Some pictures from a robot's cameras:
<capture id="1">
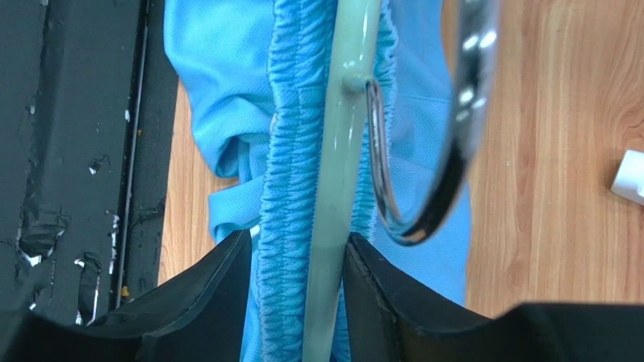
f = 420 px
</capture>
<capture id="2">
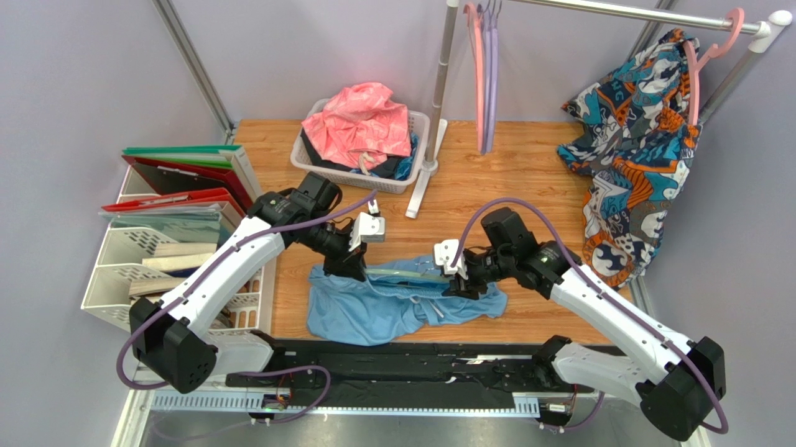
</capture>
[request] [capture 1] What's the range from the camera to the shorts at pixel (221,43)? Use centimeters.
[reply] 27.9 cm
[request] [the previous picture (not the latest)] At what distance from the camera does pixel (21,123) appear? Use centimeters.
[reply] 26.5 cm
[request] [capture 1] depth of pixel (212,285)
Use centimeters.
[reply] 9.4 cm
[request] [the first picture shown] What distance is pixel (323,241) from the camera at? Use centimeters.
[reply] 13.9 cm
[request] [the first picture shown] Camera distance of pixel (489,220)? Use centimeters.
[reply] 31.9 cm
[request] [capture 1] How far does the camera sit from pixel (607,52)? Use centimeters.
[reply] 34.8 cm
